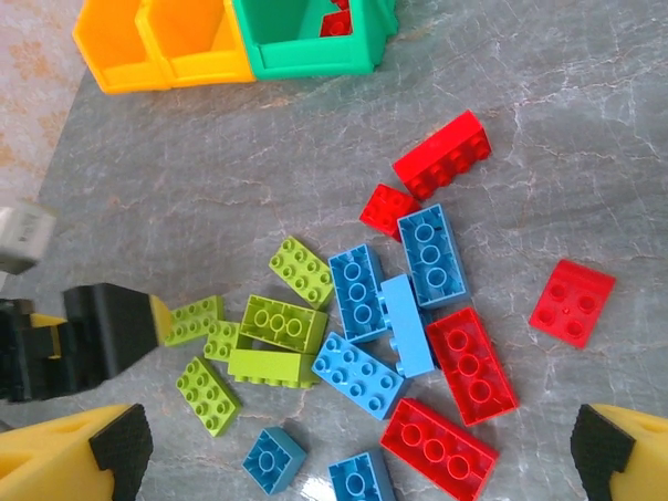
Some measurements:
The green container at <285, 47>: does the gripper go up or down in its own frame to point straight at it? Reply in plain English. To aim directly at the green container at <285, 47>, the end effector must shift, in its own frame, up.
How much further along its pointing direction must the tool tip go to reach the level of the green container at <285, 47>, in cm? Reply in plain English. The along-axis distance from the fingertips to the green container at <285, 47> works out to 33.8 centimetres.
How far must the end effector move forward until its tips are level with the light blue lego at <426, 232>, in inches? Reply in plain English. To be level with the light blue lego at <426, 232>, the gripper must still advance 8.2 inches.
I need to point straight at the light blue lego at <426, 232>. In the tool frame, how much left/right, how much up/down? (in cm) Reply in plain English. The in-plane displacement from the gripper axis to the light blue lego at <426, 232> amounts to 4.6 centimetres to the right and 4.0 centimetres down.
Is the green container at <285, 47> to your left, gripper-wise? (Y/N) Y
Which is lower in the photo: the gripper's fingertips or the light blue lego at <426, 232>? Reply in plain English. The gripper's fingertips are lower in the photo.
